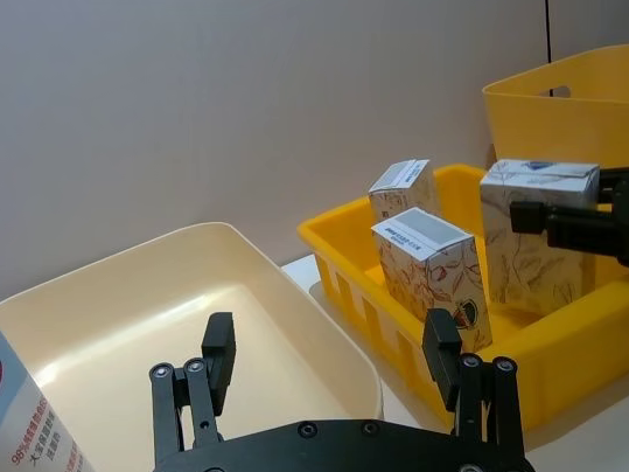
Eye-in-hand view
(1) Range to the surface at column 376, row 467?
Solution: 11.5cm
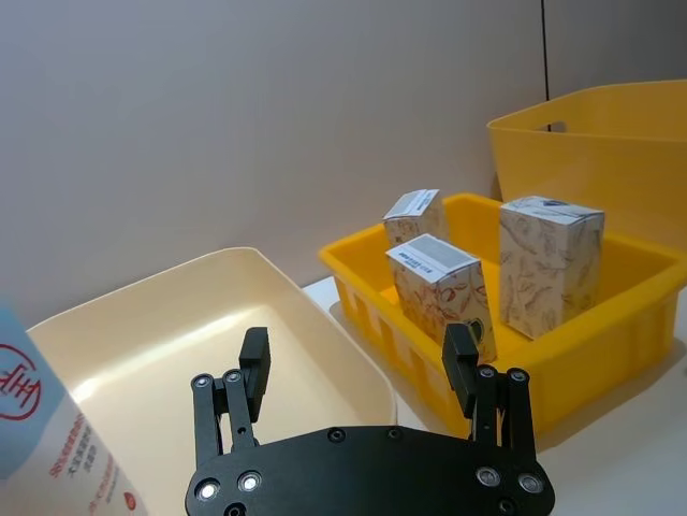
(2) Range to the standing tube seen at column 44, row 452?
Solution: 18.8cm
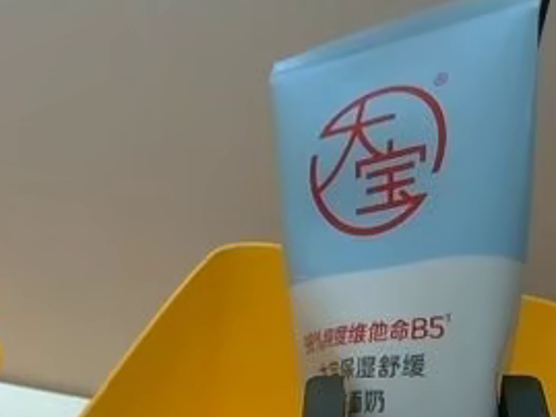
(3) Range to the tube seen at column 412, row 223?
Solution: 15.9cm
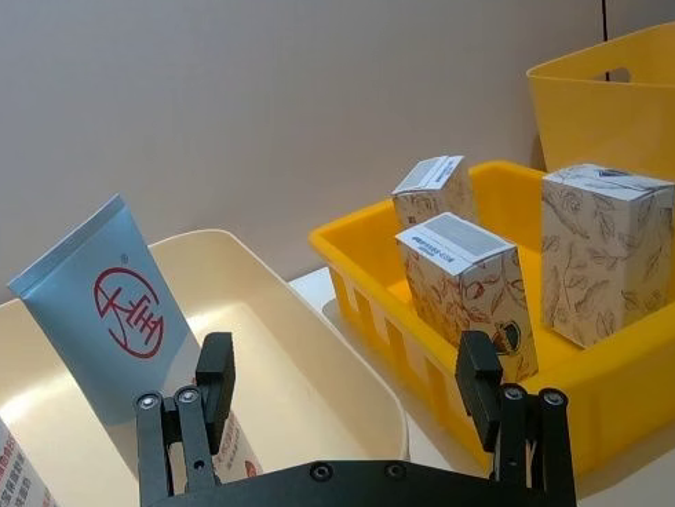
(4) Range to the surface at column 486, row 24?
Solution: 50.7cm
